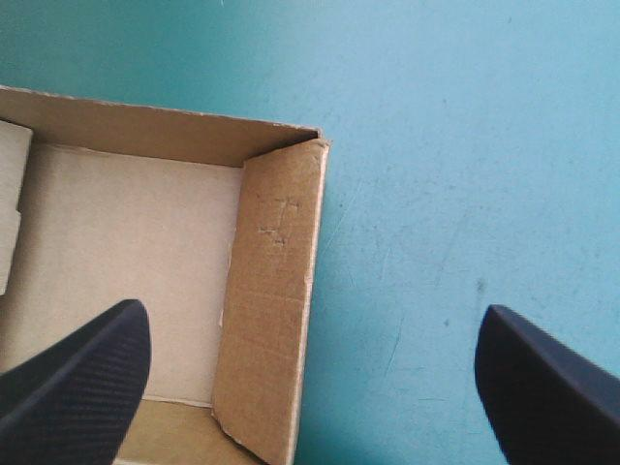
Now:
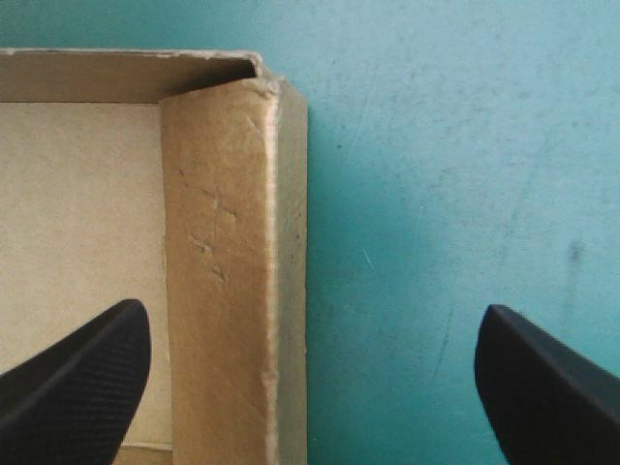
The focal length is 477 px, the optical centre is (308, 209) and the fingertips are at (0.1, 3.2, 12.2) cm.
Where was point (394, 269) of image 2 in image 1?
[369, 286]
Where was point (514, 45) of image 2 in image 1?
[447, 158]
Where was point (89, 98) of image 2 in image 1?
[191, 158]
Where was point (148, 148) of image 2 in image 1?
[223, 194]
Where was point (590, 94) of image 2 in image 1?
[490, 191]
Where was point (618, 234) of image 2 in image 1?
[506, 276]
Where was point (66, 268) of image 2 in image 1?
[151, 266]
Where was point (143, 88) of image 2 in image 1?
[236, 151]
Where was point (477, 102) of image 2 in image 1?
[424, 188]
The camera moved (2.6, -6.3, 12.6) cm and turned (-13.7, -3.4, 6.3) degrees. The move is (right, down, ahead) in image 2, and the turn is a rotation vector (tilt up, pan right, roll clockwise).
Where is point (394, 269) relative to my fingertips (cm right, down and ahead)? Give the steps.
In image 1: (369, 286)
Lens distortion: small
Corrected for the turn = (369, 286) rotated by (13.7, 3.4, -6.3) degrees = (399, 163)
Shift in y = 163 − 269 = -106 px
Pixels from centre = 163 − 209 = -46 px
Depth = (focal length × move down − pixels from centre × move ahead) ÷ shift = (477 × (-6.3) − (-46) × 12.6) ÷ (-106) = (-3005.1 − (-579.6)) ÷ (-106) = -2425.5 ÷ (-106) = 22.9 cm
Right of the camera = (x − centre x) × depth ÷ focal length = (394 − 308) × 22.9 ÷ 477 = 4.1 cm
Down from the camera = (y − centre y) × depth ÷ focal length = (269 − 209) × 22.9 ÷ 477 = 2.9 cm
From the fingertips = (right, down, depth) − fingertips = (4.1, 2.9, 22.9) − (0.1, 3.2, 12.2) = (4.0, -0.3, 10.7) cm
Would the fingertips close on that exact spot? no
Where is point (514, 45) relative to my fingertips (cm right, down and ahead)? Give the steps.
In image 1: (447, 158)
Lens distortion: small
Corrected for the turn = (447, 158) rotated by (13.7, 3.4, -6.3) degrees = (474, 17)
Shift in x = 474 − 514 = -40 px
Pixels from centre = 474 − 308 = 166 px
Depth = (focal length × move right − pixels from centre × move ahead) ÷ shift = (477 × 2.6 − 166 × 12.6) ÷ (-40) = (1240.2 − 2091.6) ÷ (-40) = -851.4 ÷ (-40) = 21.3 cm
Right of the camera = (x − centre x) × depth ÷ focal length = (514 − 308) × 21.3 ÷ 477 = 9.2 cm
Down from the camera = (y − centre y) × depth ÷ focal length = (45 − 209) × 21.3 ÷ 477 = -7.3 cm
From the fingertips = (right, down, depth) − fingertips = (9.2, -7.3, 21.3) − (0.1, 3.2, 12.2) = (9.1, -10.5, 9.1) cm
Would the fingertips close on that exact spot? no
